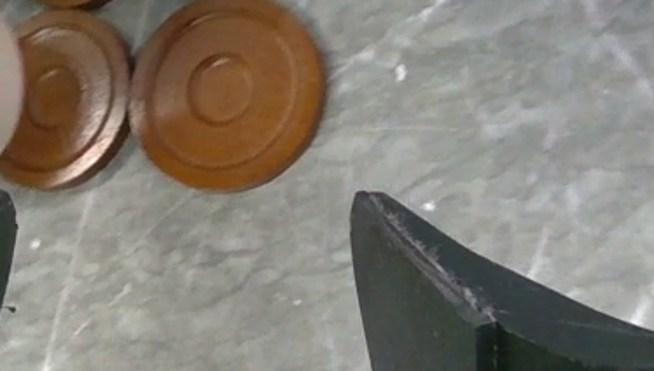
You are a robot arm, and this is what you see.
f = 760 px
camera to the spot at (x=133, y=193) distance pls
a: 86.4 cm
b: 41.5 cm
b: 41.5 cm
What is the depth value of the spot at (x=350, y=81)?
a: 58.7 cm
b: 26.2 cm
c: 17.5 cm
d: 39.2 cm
d: 39.2 cm
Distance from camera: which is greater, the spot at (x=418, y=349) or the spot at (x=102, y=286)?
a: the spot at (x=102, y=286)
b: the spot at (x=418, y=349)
a: the spot at (x=102, y=286)
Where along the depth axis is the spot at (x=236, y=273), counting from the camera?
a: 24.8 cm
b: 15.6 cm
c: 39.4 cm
c: 39.4 cm
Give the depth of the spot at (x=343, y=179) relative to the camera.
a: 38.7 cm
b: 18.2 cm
a: 38.7 cm
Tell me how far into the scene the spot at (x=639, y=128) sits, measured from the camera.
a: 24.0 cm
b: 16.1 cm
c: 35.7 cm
c: 35.7 cm
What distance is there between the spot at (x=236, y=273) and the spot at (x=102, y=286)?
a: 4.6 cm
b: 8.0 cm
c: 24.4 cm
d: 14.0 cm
b: 8.0 cm
